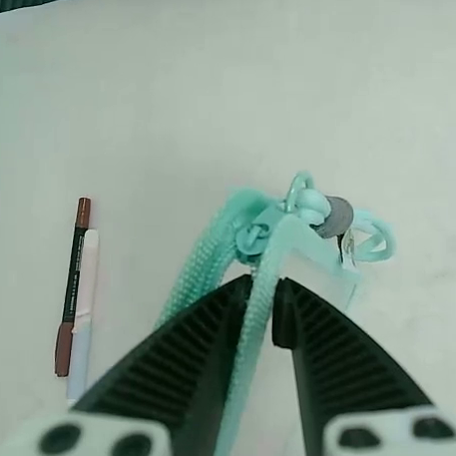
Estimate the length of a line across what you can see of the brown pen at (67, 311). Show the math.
Physical span ≈ 13.2 cm
Edges: (59, 376), (84, 197)
Span in the image = √((84 - 59)² + (376 - 197)²) = 181 px
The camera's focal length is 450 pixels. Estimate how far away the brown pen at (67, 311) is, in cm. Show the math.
Distance = focal length · physical span / span in the image = 450 · 13.2 / 181 = 32.8 cm
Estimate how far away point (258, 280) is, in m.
0.13
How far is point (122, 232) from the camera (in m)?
0.34
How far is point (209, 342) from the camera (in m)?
0.11
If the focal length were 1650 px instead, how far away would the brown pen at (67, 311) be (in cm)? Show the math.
Distance = focal length · physical span / span in the image = 1650 · 13.2 / 181 = 120.3 cm
